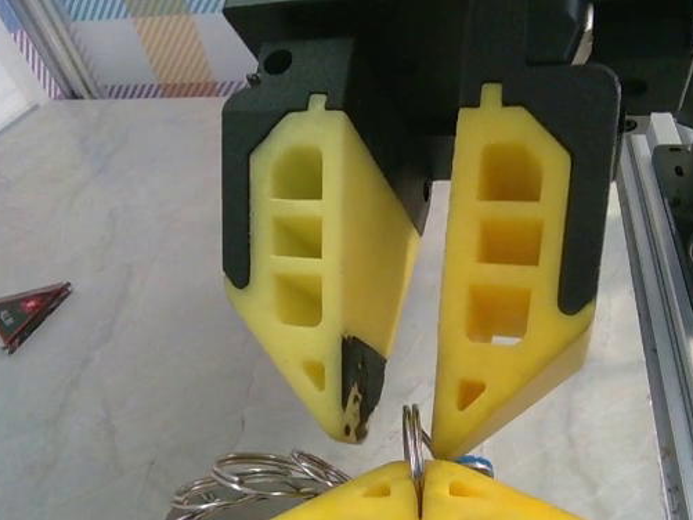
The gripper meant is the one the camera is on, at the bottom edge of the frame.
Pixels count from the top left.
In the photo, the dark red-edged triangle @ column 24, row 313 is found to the left of the gripper.
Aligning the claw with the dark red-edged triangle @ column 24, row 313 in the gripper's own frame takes 29.3 cm to the left and 12.0 cm down.
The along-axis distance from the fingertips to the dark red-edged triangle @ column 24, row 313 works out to 28.6 cm.
